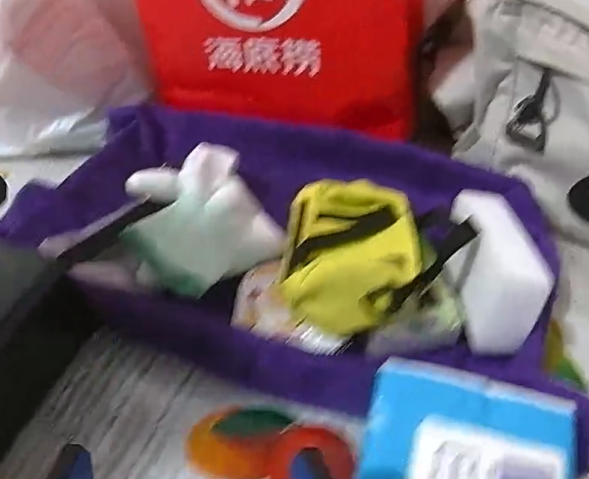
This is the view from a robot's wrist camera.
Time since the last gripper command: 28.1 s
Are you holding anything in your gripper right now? No, the gripper doesn't appear to be holding anything.
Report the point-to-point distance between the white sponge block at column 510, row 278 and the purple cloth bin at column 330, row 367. 97 millimeters
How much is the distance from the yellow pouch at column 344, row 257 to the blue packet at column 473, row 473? 115 millimeters
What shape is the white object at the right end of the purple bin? A rectangular block
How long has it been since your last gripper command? 28.1 s
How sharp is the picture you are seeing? The picture is rather blurry, with soft edges and smeared detail.
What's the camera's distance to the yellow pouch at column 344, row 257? 220 millimeters
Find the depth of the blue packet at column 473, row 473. 136 millimeters
